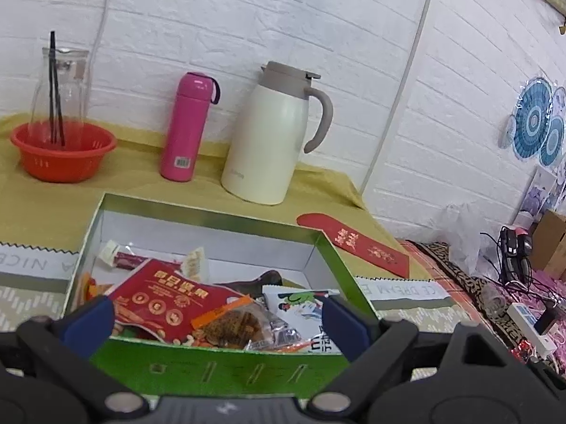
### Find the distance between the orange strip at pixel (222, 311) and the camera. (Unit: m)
around 0.297 meters

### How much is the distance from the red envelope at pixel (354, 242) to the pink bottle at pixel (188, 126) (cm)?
around 36.2 centimeters

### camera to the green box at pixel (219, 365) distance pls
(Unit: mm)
around 239 millimeters

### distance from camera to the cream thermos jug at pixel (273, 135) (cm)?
around 61.0 centimeters

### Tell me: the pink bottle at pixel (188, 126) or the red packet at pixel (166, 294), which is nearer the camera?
the red packet

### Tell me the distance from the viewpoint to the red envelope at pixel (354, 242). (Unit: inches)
around 24.0 inches

